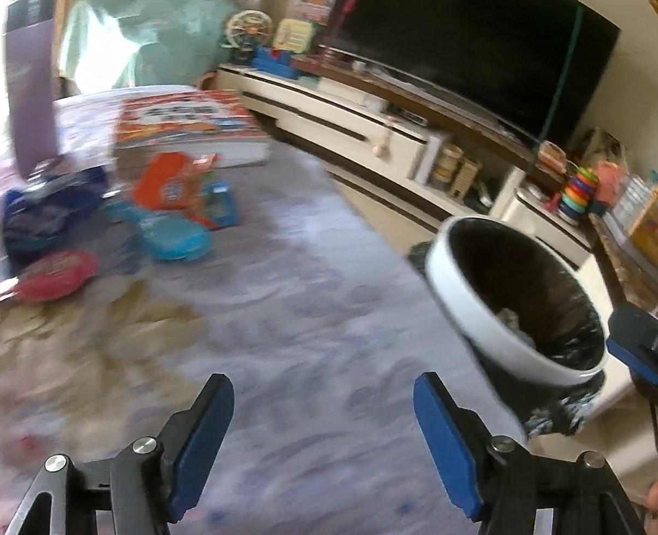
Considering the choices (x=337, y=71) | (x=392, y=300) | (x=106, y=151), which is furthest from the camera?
(x=337, y=71)

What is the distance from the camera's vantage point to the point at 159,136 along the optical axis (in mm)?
272

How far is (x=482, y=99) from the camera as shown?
1137 millimetres

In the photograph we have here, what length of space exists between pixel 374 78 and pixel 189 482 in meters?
1.47

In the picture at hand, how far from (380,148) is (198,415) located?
1325 mm

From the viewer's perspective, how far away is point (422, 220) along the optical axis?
4.274ft

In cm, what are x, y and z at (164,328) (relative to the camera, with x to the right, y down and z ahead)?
(-8.9, 3.2, 16.4)

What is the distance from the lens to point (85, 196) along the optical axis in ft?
0.64

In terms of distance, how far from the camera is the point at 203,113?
0.33m

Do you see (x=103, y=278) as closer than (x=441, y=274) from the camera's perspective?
Yes

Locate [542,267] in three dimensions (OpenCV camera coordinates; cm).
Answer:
(23.9, -0.4, 32.1)

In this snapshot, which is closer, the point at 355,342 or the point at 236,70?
the point at 355,342

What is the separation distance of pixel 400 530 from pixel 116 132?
381 millimetres

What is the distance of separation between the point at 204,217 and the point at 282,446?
169 millimetres

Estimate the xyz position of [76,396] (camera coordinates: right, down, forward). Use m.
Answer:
(-0.124, 0.060, 0.120)

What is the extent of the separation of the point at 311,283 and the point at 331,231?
6.1 centimetres

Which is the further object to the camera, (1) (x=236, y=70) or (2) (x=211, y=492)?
(1) (x=236, y=70)

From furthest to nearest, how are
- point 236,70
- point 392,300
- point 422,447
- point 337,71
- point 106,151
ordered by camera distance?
point 236,70
point 337,71
point 106,151
point 392,300
point 422,447

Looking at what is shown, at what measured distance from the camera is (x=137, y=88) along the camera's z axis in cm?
43.6

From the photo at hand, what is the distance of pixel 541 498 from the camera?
0.181ft

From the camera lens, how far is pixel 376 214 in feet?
4.14

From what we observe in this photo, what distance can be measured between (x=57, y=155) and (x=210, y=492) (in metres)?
0.36

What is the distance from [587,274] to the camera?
2.580ft
